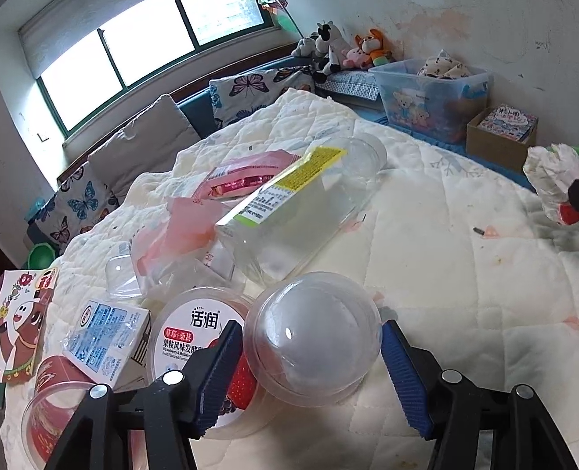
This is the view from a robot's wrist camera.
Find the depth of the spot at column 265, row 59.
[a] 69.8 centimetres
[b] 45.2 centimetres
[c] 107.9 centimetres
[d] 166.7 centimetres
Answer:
[d]
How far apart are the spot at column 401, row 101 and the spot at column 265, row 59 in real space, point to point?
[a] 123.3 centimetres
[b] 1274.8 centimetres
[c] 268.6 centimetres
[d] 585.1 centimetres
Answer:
[a]
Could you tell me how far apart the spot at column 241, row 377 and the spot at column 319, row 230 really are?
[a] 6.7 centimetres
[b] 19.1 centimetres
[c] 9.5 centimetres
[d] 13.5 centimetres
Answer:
[d]
